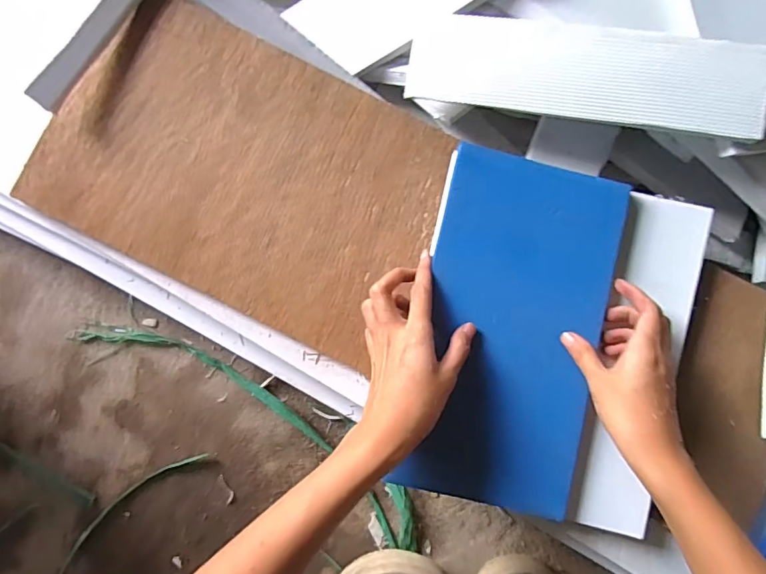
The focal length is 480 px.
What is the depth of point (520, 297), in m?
0.396
